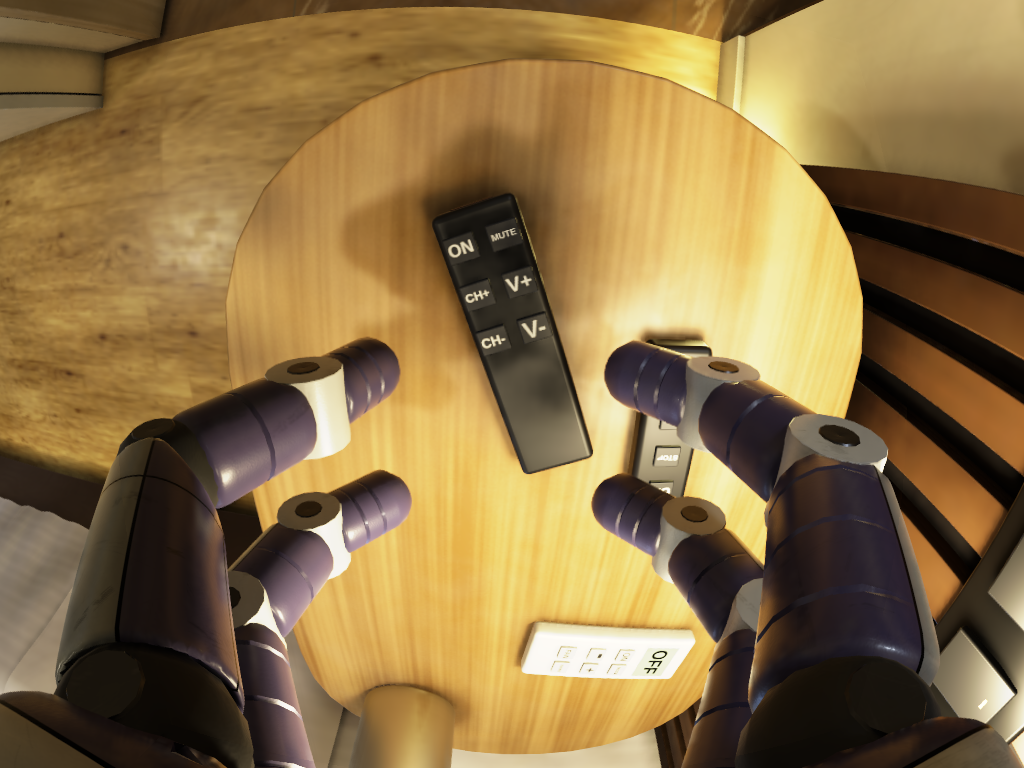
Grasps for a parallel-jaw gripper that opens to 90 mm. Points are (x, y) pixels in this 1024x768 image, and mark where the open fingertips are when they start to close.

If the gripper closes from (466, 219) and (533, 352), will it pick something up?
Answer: No

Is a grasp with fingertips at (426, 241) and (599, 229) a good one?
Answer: No

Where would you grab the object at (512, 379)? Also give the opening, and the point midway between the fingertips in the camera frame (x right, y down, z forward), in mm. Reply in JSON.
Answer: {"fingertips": [[461, 358], [579, 323]], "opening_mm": 64, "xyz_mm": [4, -22, 260]}

